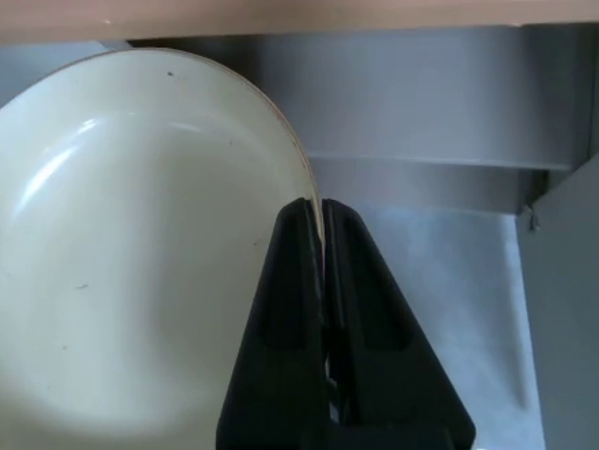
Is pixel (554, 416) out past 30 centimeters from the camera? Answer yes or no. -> Yes
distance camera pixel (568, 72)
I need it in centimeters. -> I'd estimate 49.3 centimeters.
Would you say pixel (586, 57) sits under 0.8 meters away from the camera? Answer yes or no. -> Yes
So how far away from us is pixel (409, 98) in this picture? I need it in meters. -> The camera is 0.544 meters from pixel (409, 98).
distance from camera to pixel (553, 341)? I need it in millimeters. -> Its depth is about 623 millimeters.
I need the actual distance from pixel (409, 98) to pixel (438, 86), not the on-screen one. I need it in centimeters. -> Roughly 3.5 centimeters in a straight line.
